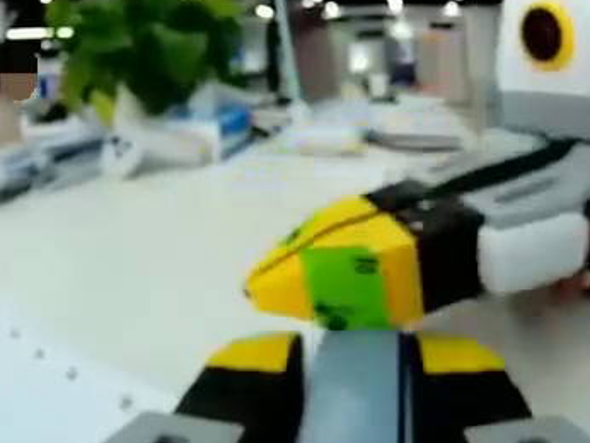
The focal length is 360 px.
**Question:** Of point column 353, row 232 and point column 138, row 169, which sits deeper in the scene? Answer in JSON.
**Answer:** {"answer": "point column 138, row 169"}

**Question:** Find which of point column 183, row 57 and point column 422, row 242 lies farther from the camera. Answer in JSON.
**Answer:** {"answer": "point column 183, row 57"}

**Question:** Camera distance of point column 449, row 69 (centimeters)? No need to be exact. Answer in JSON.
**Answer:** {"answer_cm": 467}

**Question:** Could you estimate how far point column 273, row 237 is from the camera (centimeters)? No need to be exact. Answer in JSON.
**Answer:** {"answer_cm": 24}

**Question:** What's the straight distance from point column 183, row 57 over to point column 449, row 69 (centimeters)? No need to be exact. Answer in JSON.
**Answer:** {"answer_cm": 531}

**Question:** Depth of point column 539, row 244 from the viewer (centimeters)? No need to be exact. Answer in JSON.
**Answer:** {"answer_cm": 8}

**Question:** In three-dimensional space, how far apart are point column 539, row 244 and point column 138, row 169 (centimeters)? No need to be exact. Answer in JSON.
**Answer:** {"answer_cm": 42}

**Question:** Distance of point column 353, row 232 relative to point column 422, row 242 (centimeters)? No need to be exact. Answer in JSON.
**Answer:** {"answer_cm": 2}

